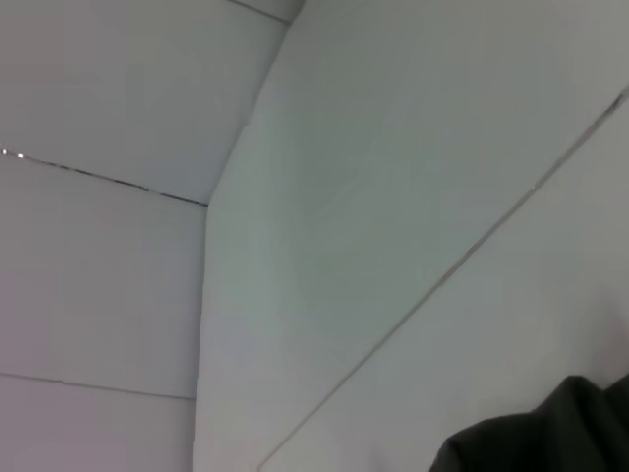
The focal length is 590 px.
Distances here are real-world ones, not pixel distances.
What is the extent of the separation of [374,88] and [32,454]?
1.994 ft

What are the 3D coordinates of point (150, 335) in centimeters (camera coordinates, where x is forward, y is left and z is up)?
(93.1, 26.3, -15.4)

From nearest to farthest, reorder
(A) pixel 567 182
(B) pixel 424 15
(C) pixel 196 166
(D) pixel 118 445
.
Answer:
1. (A) pixel 567 182
2. (B) pixel 424 15
3. (D) pixel 118 445
4. (C) pixel 196 166

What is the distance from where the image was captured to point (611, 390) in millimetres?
252

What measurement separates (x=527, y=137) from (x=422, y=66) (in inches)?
6.54

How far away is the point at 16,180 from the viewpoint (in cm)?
98.9

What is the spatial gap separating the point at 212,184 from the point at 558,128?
864 millimetres

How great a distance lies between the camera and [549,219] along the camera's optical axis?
31.4 cm

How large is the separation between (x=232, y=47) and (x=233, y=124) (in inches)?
5.75

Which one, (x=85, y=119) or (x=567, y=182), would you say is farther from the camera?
(x=85, y=119)

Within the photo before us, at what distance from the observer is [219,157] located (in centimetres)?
107.6

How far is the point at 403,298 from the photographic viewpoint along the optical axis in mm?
428

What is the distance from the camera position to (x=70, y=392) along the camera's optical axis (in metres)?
0.82

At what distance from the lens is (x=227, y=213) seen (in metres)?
1.00

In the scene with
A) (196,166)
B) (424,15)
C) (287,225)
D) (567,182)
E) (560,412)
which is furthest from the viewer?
(196,166)

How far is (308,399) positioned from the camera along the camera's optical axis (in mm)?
535

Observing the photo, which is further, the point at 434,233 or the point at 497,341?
the point at 434,233

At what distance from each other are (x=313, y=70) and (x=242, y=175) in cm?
26.4

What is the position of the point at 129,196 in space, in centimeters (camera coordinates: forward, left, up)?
(108.1, 34.5, 7.4)

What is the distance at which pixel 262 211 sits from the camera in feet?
2.66

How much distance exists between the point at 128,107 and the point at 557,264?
2.719 feet

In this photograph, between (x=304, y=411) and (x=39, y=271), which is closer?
(x=304, y=411)

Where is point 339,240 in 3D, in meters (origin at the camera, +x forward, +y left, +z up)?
(0.555, -0.018, -0.003)
